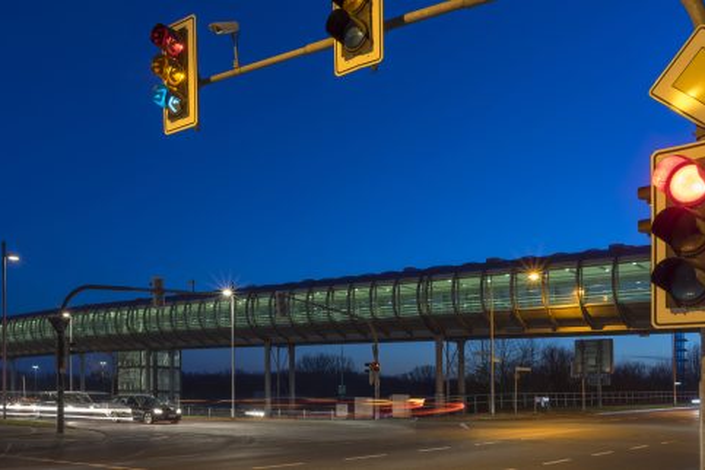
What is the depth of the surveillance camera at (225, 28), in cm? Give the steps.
Endpoints: (209, 29), (239, 27)
True size ≈ 32.1 cm
Size in pixels = √((239 − 209)² + (29 − 27)²) = 30 px
Focal length ≈ 960 px
Depth = focal length × true size ÷ size in pixels = 960 × 32.1 ÷ 30 = 1027.2 cm
